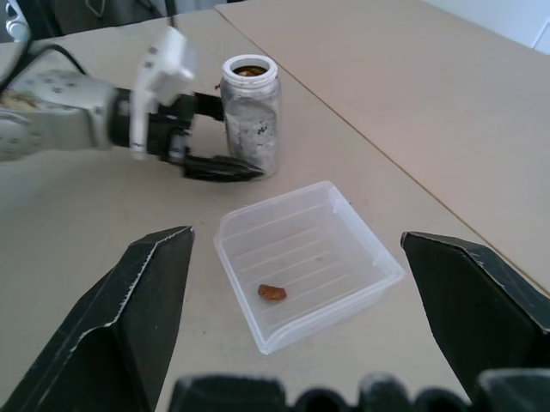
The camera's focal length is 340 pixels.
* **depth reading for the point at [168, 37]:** 0.269 m
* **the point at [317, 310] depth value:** 0.235 m
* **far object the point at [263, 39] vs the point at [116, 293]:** the point at [263, 39]
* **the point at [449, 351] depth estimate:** 0.080 m
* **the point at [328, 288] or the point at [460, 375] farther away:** the point at [328, 288]
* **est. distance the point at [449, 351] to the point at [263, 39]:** 0.585 m
